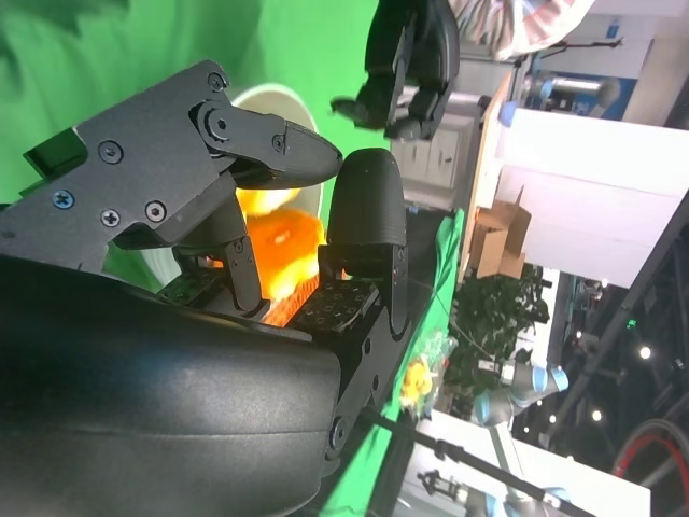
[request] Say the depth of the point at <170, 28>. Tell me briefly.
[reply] The point at <170, 28> has a depth from the camera of 30 cm.
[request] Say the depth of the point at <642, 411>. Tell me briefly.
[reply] The point at <642, 411> has a depth from the camera of 436 cm.
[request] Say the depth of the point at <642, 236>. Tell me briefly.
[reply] The point at <642, 236> has a depth from the camera of 264 cm.
